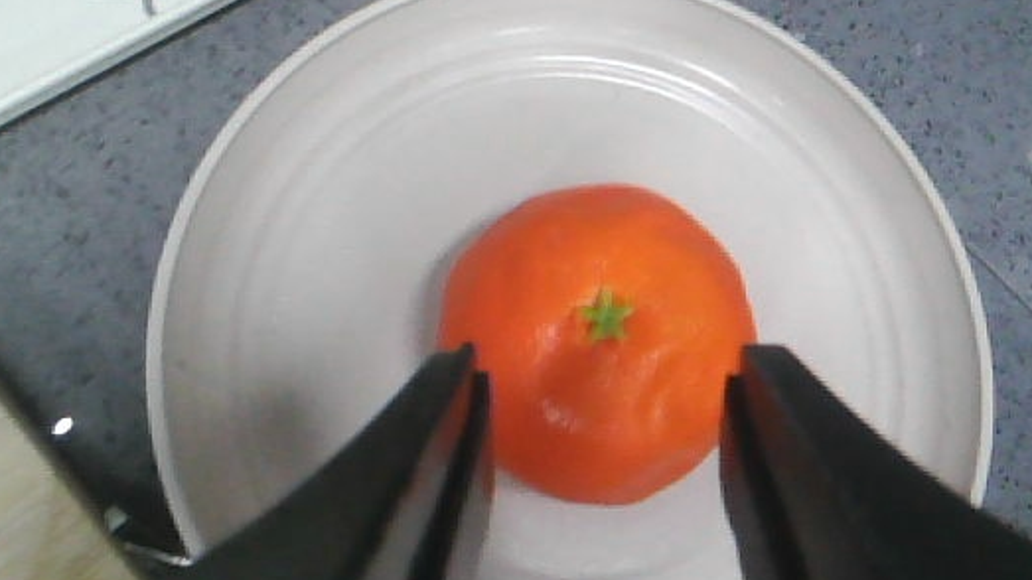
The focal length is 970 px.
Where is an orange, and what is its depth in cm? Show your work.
Position in the image: (600, 306)
Opposite edges: (535, 198), (673, 480)
Apparent size = √((673 − 535)² + (480 − 198)²) = 314 px
Actual size ≈ 6.6 cm
Depth = focal length × actual size ÷ apparent size = 970 × 6.6 ÷ 314 = 20.4 cm
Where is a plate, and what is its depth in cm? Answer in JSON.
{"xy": [486, 89], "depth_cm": 26.7}
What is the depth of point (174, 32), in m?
0.26
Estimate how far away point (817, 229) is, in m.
0.28
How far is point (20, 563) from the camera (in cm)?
19.4
